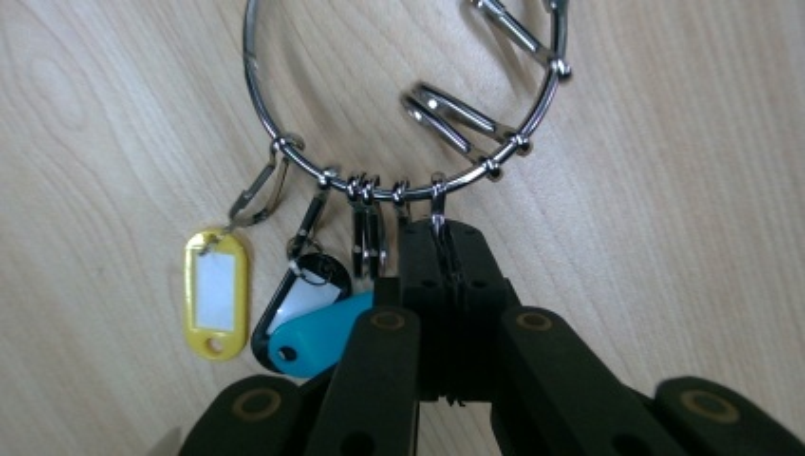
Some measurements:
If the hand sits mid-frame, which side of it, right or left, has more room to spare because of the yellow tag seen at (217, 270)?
right
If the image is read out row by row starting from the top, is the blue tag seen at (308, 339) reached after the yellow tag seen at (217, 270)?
yes
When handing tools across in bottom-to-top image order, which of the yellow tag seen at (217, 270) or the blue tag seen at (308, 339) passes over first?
the blue tag
